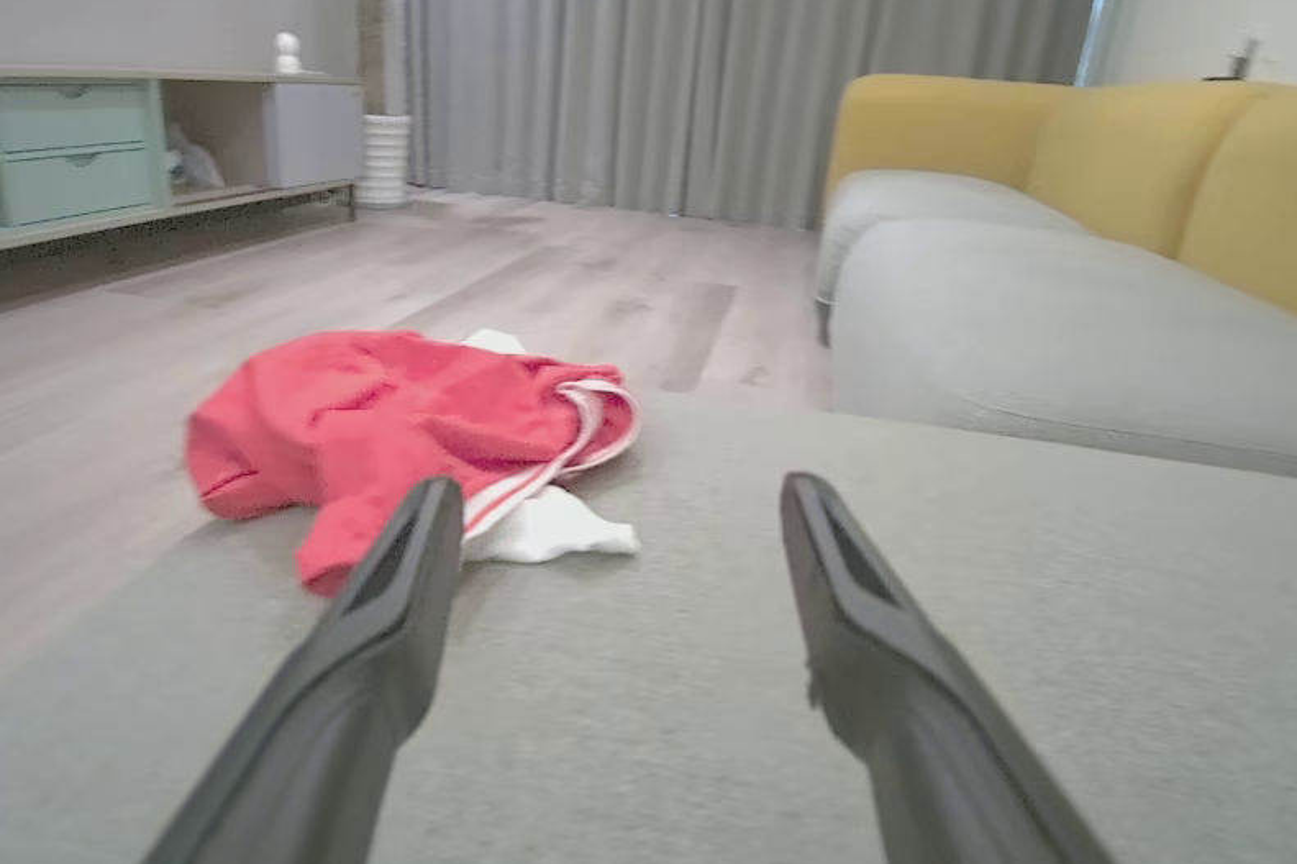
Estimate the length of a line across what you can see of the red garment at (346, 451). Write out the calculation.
Real size: about 18.3 cm
Edge pixels: (210, 509), (561, 362)
Size in pixels = sqrt((561 - 210)^2 + (509 - 362)^2) = 381 px
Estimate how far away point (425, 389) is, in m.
0.41
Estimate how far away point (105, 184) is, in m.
1.90
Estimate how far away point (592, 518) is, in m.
0.34
